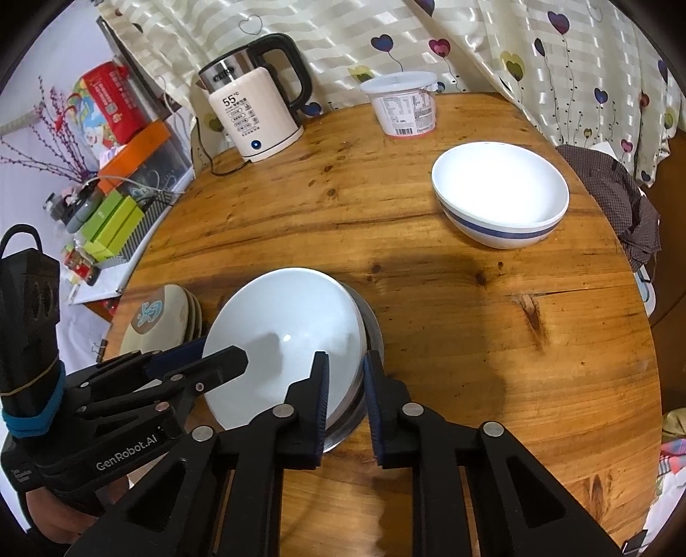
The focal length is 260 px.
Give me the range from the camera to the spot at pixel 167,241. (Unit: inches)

~17 in

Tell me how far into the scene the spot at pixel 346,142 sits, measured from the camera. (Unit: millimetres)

~385 mm

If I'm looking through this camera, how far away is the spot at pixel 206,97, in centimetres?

~47 cm

